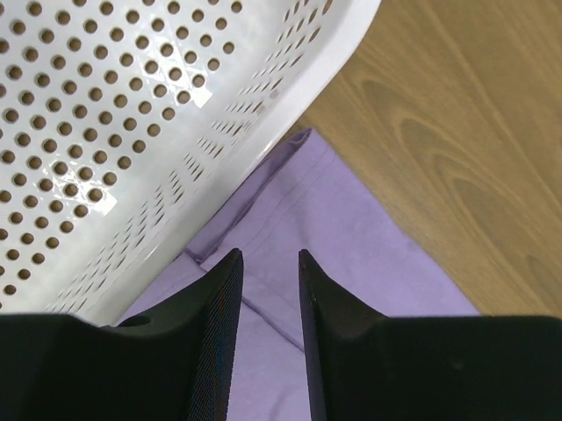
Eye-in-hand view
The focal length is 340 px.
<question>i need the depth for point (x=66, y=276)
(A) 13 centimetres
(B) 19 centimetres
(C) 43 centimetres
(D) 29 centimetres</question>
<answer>B</answer>
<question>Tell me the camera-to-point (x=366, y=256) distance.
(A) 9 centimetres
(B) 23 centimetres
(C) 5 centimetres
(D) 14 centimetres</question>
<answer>B</answer>
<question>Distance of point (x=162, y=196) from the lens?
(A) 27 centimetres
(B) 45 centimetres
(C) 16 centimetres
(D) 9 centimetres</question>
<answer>C</answer>
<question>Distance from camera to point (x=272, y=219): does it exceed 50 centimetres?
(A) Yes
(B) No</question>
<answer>B</answer>
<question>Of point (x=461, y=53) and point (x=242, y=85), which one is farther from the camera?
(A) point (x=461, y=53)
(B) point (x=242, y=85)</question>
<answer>A</answer>
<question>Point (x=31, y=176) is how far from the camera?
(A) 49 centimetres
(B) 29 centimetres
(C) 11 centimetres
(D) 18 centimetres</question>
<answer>D</answer>
